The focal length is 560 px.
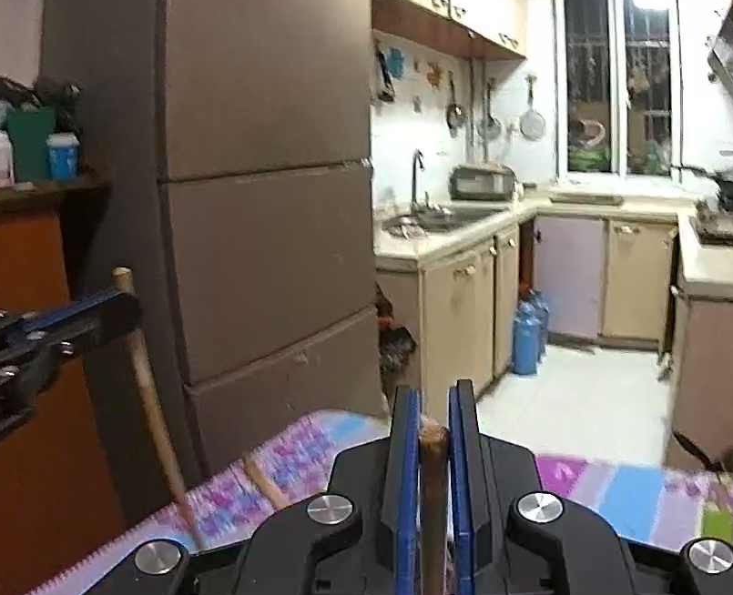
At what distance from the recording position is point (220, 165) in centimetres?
91.7

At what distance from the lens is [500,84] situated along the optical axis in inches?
125.53

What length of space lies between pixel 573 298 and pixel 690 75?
1.51 meters

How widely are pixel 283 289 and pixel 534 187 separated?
8.394 feet

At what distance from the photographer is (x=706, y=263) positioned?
1459 millimetres

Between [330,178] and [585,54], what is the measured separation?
103.18 inches

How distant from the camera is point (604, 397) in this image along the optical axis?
2.38m

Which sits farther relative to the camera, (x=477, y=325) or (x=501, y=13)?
(x=501, y=13)

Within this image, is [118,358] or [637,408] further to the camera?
[637,408]

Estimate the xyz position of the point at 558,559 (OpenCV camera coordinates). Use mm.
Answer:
(26, 38, 70)

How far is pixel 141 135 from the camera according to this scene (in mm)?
869

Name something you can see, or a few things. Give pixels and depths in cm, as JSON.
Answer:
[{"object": "table", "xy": [705, 514], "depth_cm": 55.3}, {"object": "tall fridge", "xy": [249, 140], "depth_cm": 95.7}]

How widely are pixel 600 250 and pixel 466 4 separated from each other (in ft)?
4.69

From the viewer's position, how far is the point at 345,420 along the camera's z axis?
89.4 centimetres

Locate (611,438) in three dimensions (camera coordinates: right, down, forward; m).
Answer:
(0.952, 0.574, 2.028)

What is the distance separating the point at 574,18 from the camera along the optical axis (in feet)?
9.69

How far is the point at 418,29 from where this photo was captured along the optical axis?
2278 mm

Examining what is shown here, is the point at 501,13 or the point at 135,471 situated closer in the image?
the point at 135,471
